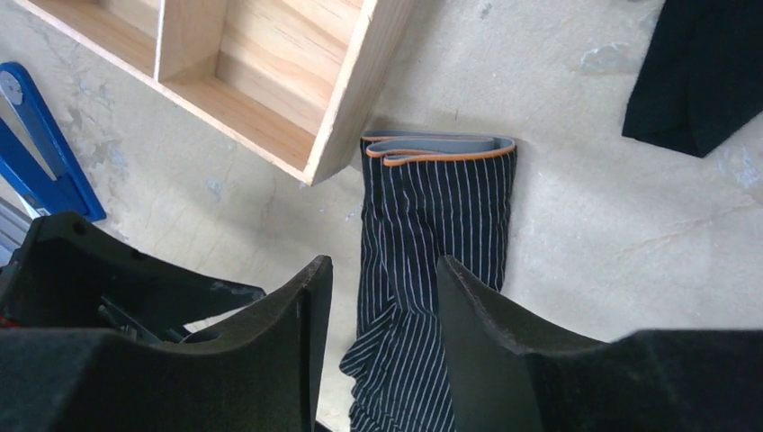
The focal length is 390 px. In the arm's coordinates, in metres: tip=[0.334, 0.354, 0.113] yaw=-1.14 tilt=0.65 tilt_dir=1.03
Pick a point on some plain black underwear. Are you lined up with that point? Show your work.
Plain black underwear: pixel (703, 73)
Where the gripper would land if lowered vertically: (442, 201)
Error right in the picture ≈ 0.103 m
Error up in the picture ≈ 0.068 m
Picture right, in the arm's axes = (cos(yaw), sin(yaw)) = (cos(-1.14), sin(-1.14)) = (0.418, -0.909)
Picture up, in the arm's axes = (-sin(yaw), cos(yaw)) = (0.909, 0.418)
Move = error right × picture right + error up × picture up = 0.103 × (0.418, -0.909) + 0.068 × (0.909, 0.418) = (0.105, -0.065) m
New position = tip + move = (0.334, 0.354) + (0.105, -0.065) = (0.439, 0.289) m
Distance to move = √(0.105² + (-0.065)²) = 0.123 m
Lined up (within 0.02 m)? 0.123 ≥ 0.02, so no
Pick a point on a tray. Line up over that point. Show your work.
Tray: pixel (351, 100)
Where the gripper would land if lowered vertically: (442, 201)
Error right in the picture ≈ -0.043 m
Error up in the picture ≈ 0.054 m
Picture right, in the arm's axes = (cos(yaw), sin(yaw)) = (cos(-1.14), sin(-1.14)) = (0.418, -0.909)
Picture up, in the arm's axes = (-sin(yaw), cos(yaw)) = (0.909, 0.418)
Move = error right × picture right + error up × picture up = -0.043 × (0.418, -0.909) + 0.054 × (0.909, 0.418) = (0.031, 0.062) m
New position = tip + move = (0.334, 0.354) + (0.031, 0.062) = (0.365, 0.416) m
Distance to move = √(0.031² + 0.062²) = 0.069 m
Lined up to begin with (within 0.02 m)? 0.069 ≥ 0.02, so no
